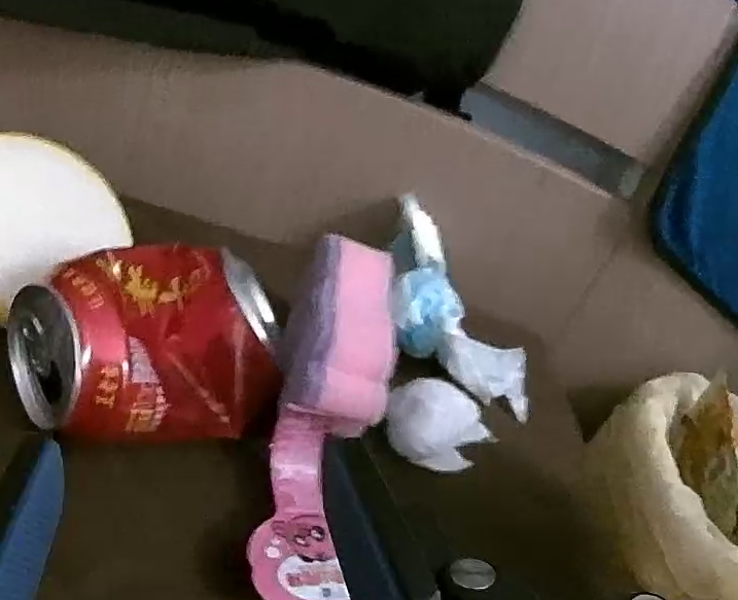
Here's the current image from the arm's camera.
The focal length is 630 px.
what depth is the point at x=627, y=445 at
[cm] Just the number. 37.1
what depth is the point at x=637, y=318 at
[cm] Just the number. 45.2
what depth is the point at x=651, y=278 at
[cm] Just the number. 43.3
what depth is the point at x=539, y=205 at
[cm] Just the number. 39.5
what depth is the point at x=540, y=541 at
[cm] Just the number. 28.3
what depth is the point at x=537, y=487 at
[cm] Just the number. 31.4
